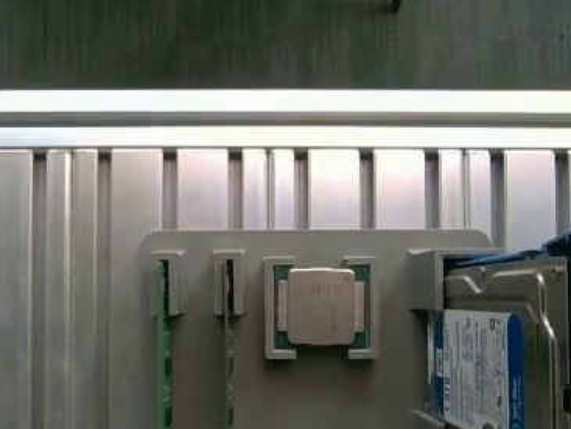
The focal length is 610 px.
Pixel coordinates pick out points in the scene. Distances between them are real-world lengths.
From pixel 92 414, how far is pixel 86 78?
999mm

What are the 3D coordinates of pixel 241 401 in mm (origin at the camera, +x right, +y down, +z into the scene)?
(-25, 110, 349)

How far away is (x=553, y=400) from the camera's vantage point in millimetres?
226

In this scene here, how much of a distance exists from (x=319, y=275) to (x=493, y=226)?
0.384 feet

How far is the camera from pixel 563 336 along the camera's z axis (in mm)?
224

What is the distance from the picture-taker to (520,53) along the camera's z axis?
133.0 centimetres

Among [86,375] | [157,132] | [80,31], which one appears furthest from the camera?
[80,31]

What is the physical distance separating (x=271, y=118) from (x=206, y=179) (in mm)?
55

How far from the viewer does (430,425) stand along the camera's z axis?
333 millimetres

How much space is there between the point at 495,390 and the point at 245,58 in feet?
3.544

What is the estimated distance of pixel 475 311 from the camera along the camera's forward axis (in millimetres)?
295

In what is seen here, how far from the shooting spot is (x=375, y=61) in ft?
4.238

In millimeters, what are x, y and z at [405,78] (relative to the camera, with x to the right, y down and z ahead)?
(236, -269, 1292)

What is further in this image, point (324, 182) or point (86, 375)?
point (324, 182)

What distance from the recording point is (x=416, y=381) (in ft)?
1.184

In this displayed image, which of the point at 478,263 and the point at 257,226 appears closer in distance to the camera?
the point at 478,263

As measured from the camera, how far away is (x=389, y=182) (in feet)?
1.256
